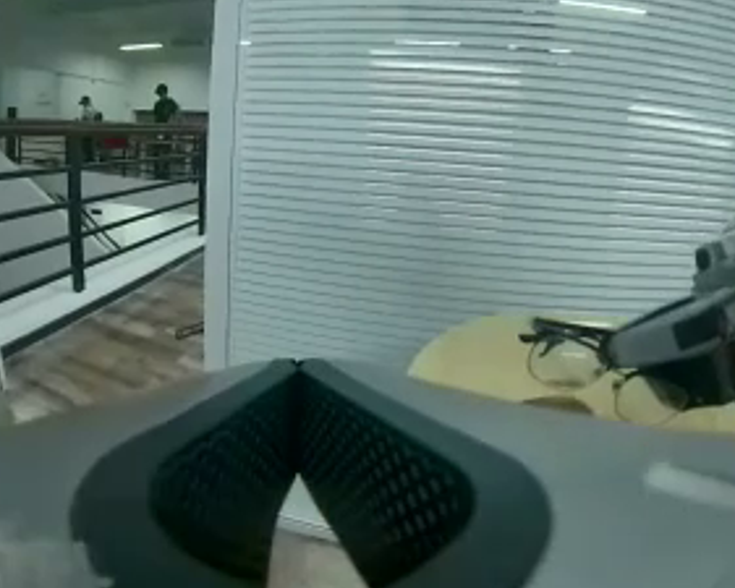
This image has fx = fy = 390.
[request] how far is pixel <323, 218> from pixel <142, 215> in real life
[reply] approx. 7.4 ft
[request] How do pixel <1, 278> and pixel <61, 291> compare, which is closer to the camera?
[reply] pixel <1, 278>
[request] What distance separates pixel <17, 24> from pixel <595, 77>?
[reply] approx. 15.8 ft
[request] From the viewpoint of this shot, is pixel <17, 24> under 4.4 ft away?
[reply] no
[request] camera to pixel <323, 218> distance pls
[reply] approx. 2.4 ft
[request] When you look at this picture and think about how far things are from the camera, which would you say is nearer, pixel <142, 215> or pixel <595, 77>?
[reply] pixel <595, 77>
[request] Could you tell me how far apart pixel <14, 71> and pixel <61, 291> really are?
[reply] approx. 9.8 ft
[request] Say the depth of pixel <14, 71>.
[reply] approx. 8.4 ft
